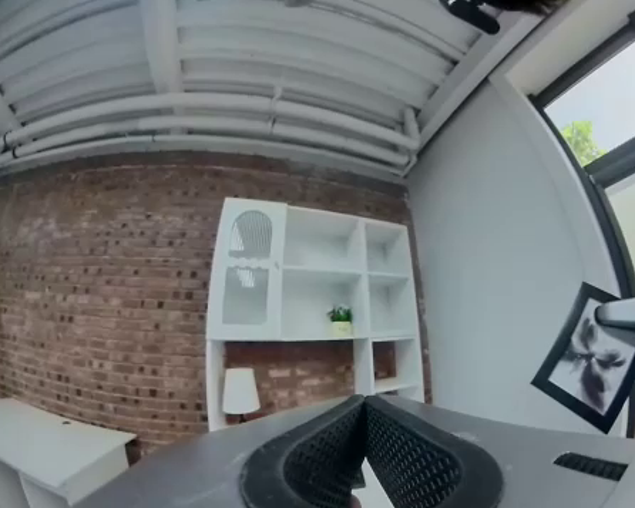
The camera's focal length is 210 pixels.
The distance from the camera to the small green plant near (342, 315) is 1.11 m.
Depth comparison of the point at (449, 236) and the point at (533, 362): the farther is the point at (449, 236).
The picture puts the point at (336, 128) at a depth of 1.47 m.
The camera is separated from the shelf near (312, 308) by 1.20 m.
The point at (170, 369) has a depth from the camera of 0.99 m.
The 3D distance between the shelf near (312, 308) and the point at (449, 236) comes to 1.02 m.
Checking the point at (289, 160) against the point at (396, 245), the one with less depth is the point at (396, 245).
Along the camera's viewing axis, the point at (454, 229) is 1.25 m out.
